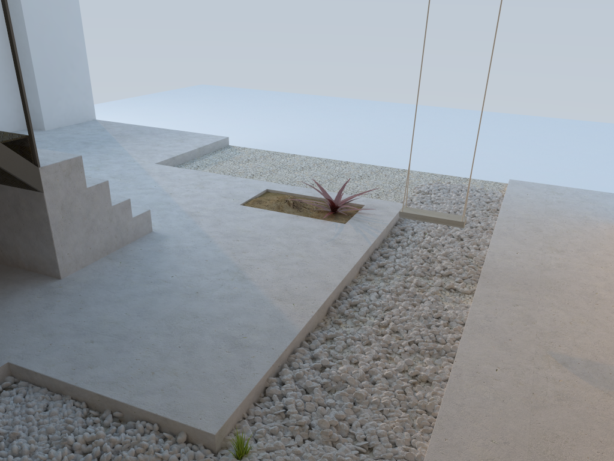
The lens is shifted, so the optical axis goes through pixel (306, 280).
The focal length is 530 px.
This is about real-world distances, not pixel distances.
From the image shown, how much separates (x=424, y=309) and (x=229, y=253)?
4.76ft

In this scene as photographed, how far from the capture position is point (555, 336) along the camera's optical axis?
10.2 ft

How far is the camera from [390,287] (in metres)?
3.67

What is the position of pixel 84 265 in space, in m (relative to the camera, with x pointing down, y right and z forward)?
(-0.11, -1.51, 3.59)

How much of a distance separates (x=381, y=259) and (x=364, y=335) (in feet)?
3.70

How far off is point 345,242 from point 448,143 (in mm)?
7698

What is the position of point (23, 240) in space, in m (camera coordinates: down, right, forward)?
(-0.26, -1.82, 3.41)

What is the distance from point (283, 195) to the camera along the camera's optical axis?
4898mm

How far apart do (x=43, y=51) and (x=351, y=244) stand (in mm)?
5536

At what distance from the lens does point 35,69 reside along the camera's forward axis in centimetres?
695

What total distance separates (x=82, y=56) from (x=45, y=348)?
632 centimetres

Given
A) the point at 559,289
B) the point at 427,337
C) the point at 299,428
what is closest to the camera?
the point at 299,428

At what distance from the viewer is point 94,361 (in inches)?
105

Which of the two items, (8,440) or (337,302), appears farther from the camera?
(337,302)

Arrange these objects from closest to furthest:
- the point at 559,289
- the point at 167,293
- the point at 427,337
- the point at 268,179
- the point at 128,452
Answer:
the point at 128,452, the point at 427,337, the point at 167,293, the point at 559,289, the point at 268,179

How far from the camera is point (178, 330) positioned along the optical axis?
9.62ft

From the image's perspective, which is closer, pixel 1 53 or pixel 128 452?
pixel 128 452

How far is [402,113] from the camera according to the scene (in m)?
14.0

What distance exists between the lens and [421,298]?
11.6 ft

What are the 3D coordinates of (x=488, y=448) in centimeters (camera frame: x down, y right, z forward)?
(72, 79, 229)

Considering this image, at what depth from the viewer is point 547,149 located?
10.7 metres

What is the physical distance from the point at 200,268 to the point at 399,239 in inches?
67.6
